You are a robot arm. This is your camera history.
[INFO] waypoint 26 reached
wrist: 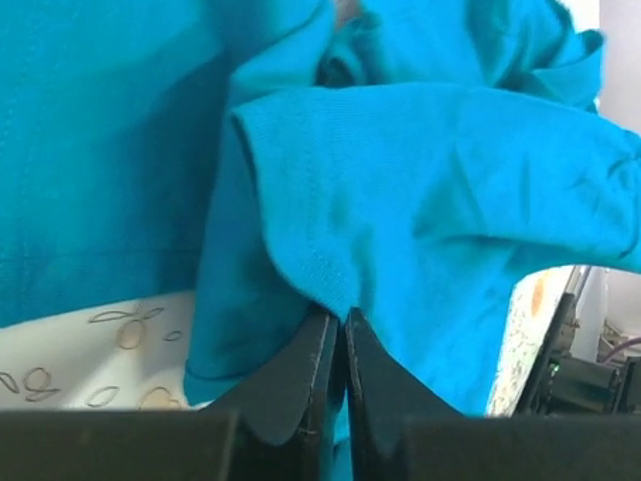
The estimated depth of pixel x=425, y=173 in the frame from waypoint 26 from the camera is 17.4 cm.
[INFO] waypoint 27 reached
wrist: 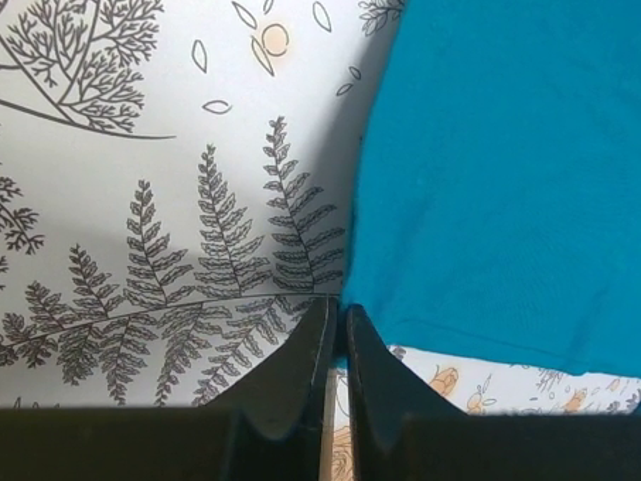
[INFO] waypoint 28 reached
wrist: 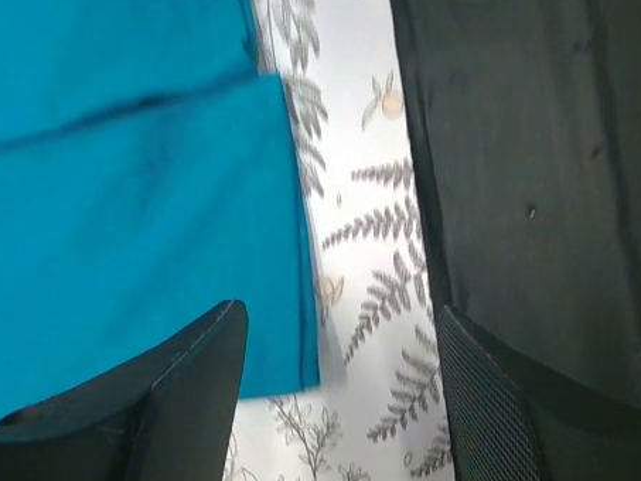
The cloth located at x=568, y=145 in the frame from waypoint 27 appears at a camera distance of 21.4 cm.
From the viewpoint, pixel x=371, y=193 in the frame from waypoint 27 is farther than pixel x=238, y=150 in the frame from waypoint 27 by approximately 2.4 cm.
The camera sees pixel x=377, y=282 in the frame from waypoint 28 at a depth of 20.2 cm.
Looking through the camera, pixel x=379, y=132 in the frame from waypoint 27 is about 15.8 cm away.
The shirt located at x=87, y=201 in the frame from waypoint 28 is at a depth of 22.3 cm.
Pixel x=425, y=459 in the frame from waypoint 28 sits 19.4 cm from the camera.
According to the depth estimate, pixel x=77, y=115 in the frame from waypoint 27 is 11.7 cm from the camera.
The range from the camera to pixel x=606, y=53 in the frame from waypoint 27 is 20.3 cm.
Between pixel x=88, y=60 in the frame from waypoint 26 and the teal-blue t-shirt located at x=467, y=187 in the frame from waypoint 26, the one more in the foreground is pixel x=88, y=60 in the frame from waypoint 26.
